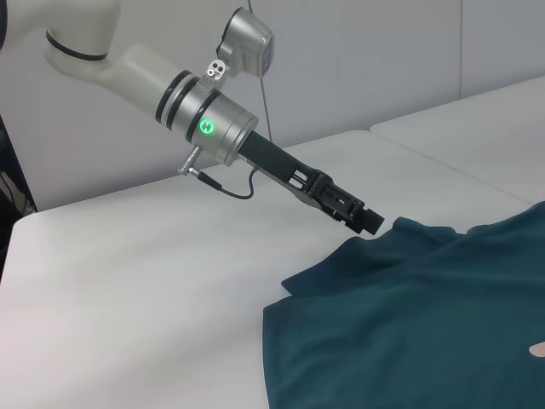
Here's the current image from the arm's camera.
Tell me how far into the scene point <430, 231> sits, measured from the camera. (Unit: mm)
552

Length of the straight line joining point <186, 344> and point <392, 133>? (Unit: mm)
555

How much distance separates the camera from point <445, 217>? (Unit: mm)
590

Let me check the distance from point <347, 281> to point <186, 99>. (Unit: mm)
225

